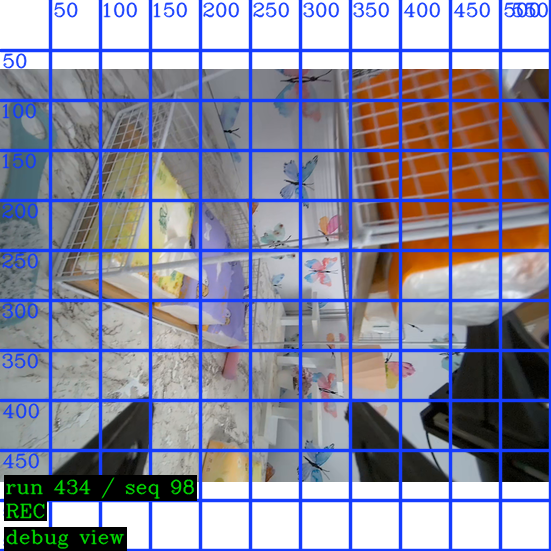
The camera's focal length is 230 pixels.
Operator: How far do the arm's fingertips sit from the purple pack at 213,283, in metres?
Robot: 0.220
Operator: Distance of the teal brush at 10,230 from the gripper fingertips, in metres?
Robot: 0.197
